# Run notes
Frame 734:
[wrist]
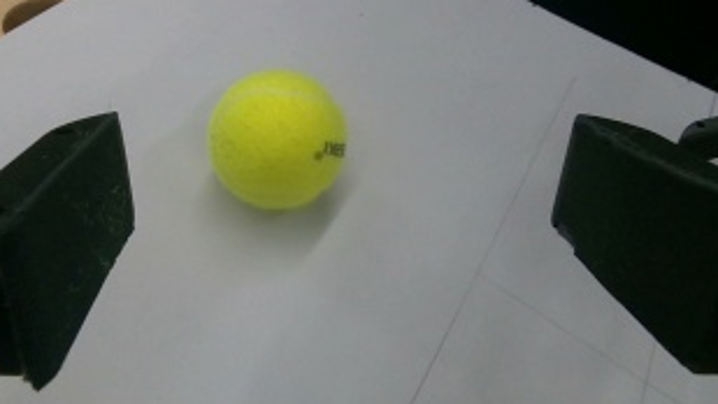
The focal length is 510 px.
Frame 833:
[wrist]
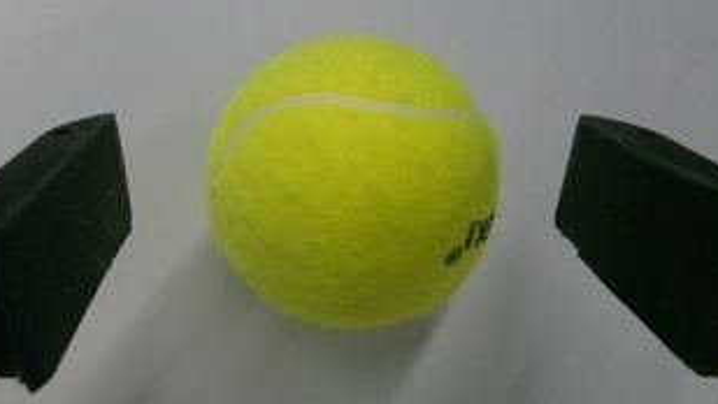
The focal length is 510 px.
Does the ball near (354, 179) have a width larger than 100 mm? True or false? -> false
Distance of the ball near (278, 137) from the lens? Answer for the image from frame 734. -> 214 mm
